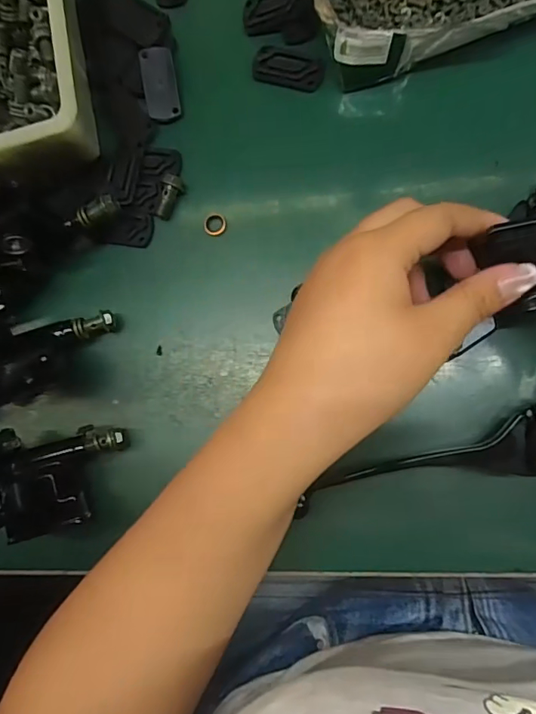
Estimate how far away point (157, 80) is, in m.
0.348
